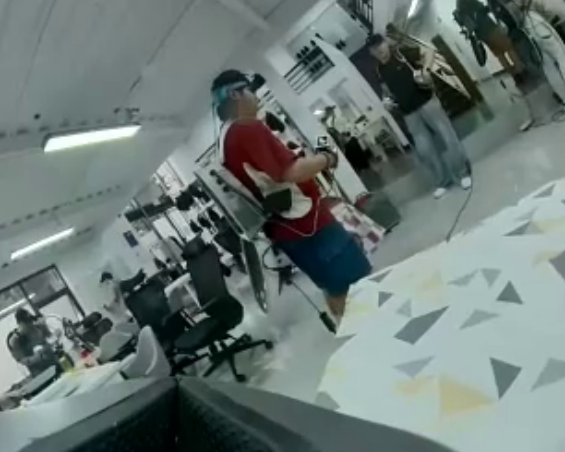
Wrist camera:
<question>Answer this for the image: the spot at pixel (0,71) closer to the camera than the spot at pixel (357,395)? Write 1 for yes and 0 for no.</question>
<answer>0</answer>
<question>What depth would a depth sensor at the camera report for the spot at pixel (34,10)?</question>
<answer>1.07 meters.</answer>
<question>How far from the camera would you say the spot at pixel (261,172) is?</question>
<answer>1.25 meters.</answer>
